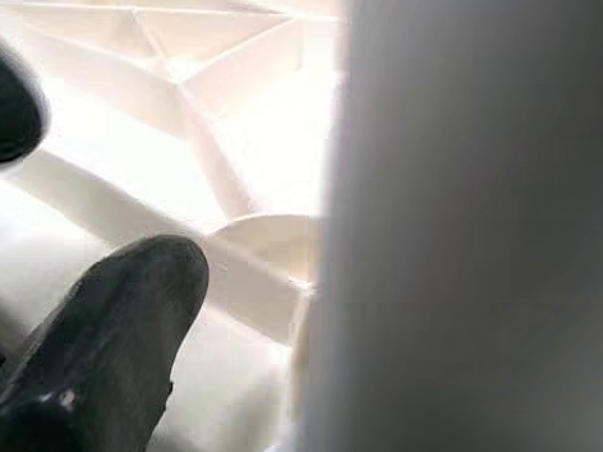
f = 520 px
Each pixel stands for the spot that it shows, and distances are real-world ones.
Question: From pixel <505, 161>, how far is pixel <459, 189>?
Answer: 0.7 cm

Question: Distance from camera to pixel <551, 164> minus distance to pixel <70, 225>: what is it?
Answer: -7.1 cm

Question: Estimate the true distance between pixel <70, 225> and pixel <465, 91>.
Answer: 10.5 cm

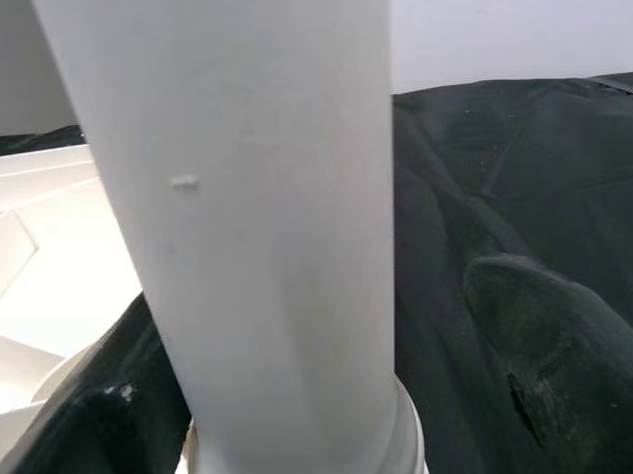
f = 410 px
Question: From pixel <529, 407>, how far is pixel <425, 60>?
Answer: 44.8 cm

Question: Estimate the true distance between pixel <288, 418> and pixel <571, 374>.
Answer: 4.5 cm

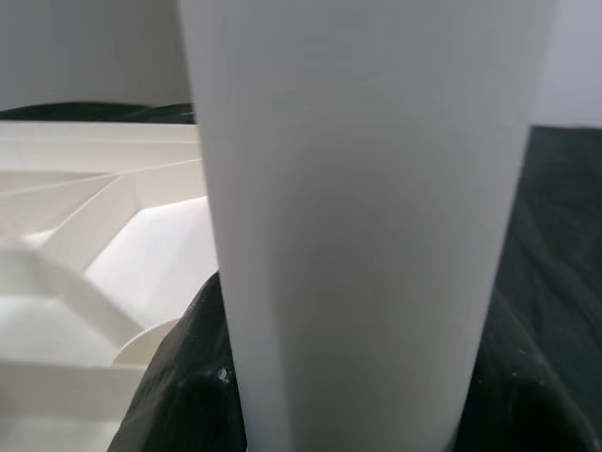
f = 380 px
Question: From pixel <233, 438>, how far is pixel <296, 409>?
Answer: 1.3 cm

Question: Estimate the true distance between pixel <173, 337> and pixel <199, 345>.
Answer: 0.8 cm

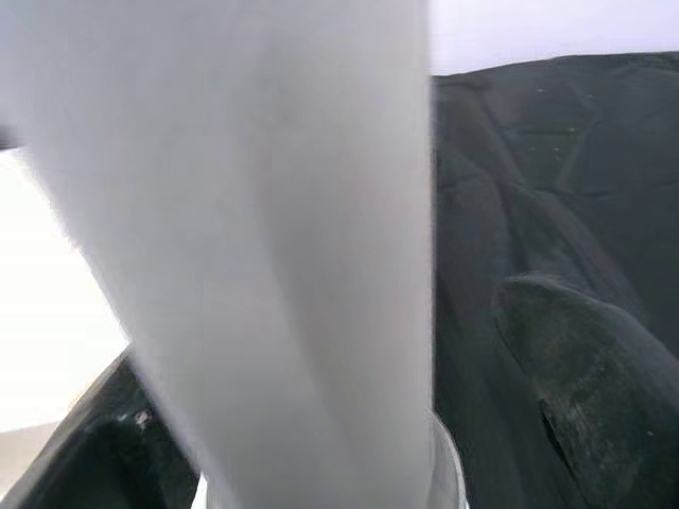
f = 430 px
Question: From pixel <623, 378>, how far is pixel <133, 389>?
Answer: 7.6 cm

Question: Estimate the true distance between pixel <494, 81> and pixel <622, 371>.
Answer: 39.3 cm

